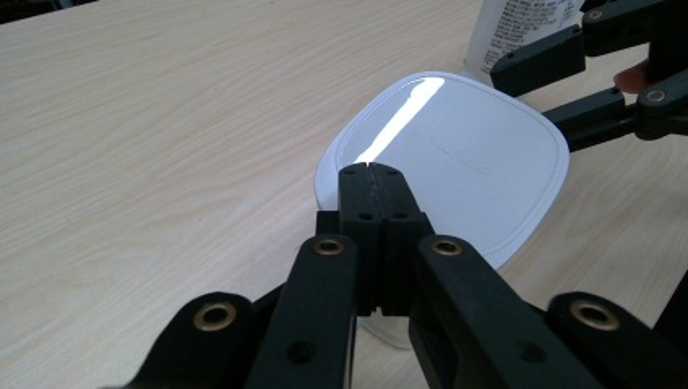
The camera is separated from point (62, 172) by 26 cm.
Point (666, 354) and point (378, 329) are 16 cm apart.
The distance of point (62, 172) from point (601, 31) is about 35 cm.
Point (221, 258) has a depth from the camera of 23 cm.
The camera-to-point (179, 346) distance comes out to 5 cm.
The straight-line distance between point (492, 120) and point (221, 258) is 18 cm.
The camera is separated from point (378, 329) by 20 cm.
